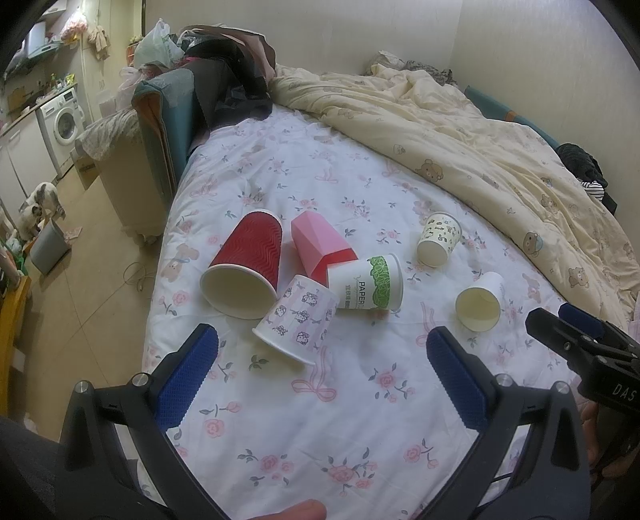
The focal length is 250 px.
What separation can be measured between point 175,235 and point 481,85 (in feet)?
5.863

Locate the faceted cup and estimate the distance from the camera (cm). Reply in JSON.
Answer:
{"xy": [320, 248], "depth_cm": 28.8}

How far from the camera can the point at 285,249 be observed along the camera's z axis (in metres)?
0.348

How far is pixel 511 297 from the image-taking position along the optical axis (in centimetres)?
33.8

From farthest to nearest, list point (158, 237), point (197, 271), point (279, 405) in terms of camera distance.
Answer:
point (158, 237) > point (197, 271) > point (279, 405)

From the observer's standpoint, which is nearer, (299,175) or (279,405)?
(279,405)

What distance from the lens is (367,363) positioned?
0.865 ft

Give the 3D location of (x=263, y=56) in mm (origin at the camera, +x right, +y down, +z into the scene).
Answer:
(-275, -952, 860)

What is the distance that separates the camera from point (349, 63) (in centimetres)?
119.1

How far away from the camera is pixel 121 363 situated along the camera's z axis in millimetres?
605

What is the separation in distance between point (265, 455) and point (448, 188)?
58.6 cm

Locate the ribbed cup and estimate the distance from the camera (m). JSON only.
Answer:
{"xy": [244, 272], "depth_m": 0.230}

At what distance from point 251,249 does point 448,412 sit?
299 millimetres

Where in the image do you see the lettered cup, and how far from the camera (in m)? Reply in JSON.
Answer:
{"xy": [368, 284], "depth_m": 0.268}

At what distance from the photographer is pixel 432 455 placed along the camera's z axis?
0.603 feet

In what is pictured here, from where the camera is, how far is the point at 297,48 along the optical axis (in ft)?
3.553

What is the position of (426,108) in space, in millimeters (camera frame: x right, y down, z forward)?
(464, -659, 875)

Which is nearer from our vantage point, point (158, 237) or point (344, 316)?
point (344, 316)

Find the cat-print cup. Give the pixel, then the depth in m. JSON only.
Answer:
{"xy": [296, 320], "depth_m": 0.214}

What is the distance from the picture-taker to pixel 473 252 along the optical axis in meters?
0.403

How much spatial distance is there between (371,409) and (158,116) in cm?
56.0
